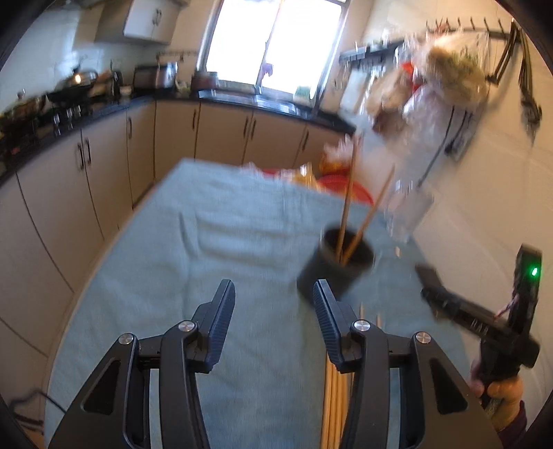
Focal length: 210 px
In camera coordinates, the dark round utensil holder near (337, 264) has a depth of 247 mm.
For the point at (409, 211) versus the point at (150, 72), closer to the camera is the point at (409, 211).
Between the point at (321, 362) and the point at (285, 308), the one more in the foreground is the point at (321, 362).
